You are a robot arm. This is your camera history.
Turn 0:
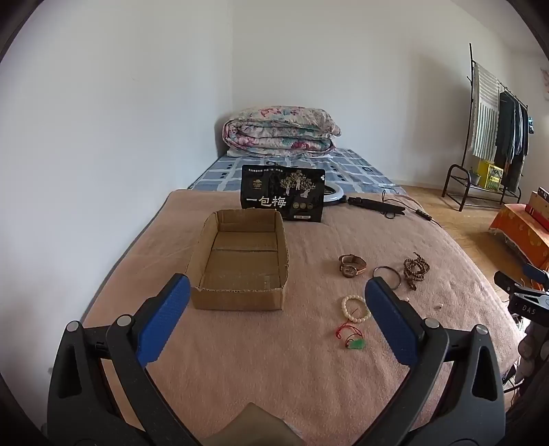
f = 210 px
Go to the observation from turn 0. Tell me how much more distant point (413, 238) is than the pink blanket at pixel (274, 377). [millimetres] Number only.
296
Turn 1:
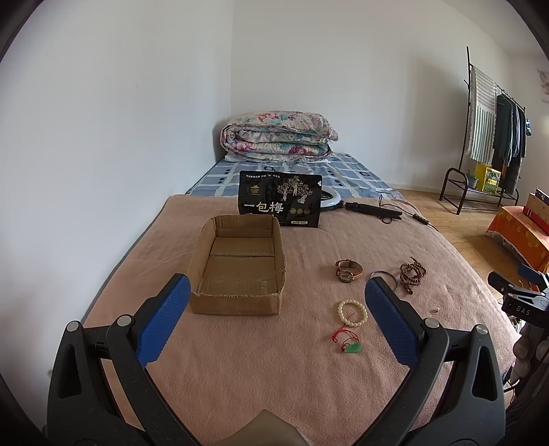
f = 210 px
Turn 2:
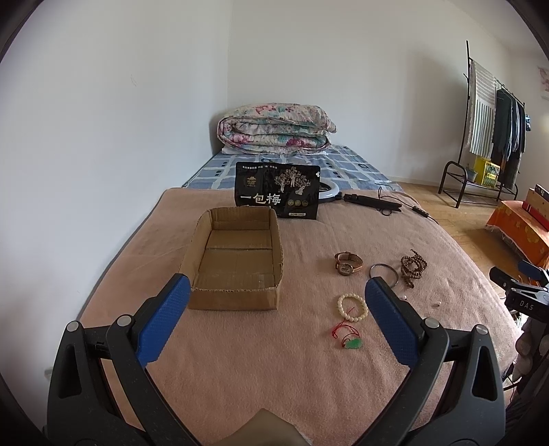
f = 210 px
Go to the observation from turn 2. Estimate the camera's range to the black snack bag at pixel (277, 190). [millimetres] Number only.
586
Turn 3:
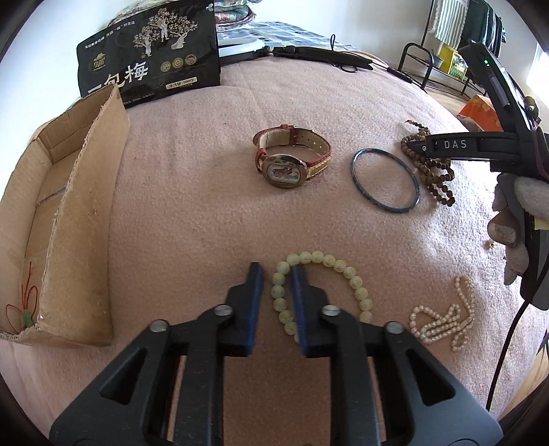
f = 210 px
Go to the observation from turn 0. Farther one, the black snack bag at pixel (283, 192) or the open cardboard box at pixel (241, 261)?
black snack bag
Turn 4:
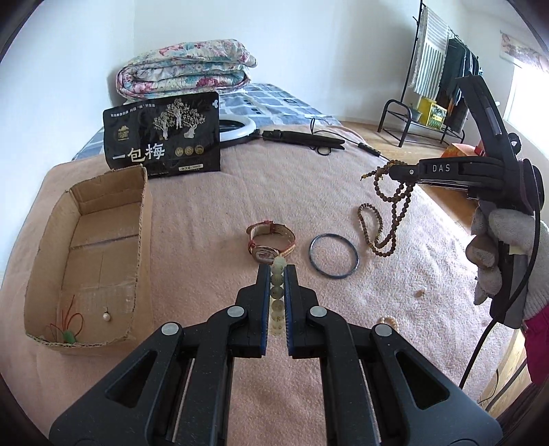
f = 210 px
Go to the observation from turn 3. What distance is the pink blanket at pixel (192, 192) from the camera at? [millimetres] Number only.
149
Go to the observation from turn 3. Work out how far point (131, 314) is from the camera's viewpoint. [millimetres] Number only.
99
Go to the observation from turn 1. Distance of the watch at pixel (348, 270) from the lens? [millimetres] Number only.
446
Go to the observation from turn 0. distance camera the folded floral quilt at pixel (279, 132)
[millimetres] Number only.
1255
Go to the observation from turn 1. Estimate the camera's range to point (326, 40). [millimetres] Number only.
1300
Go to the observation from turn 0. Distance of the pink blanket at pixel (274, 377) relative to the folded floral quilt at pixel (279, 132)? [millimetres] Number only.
1268
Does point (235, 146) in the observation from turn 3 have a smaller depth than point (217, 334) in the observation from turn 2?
yes
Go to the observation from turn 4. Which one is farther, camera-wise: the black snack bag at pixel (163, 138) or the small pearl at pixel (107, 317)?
black snack bag
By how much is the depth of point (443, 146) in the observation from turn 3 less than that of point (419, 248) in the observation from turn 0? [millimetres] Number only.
341
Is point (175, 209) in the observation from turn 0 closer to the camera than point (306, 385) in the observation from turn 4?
no
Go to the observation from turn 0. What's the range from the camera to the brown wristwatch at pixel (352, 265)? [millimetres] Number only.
438
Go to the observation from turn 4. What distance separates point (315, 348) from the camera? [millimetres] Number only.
61
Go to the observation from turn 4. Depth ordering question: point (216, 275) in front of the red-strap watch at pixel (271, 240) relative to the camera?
yes
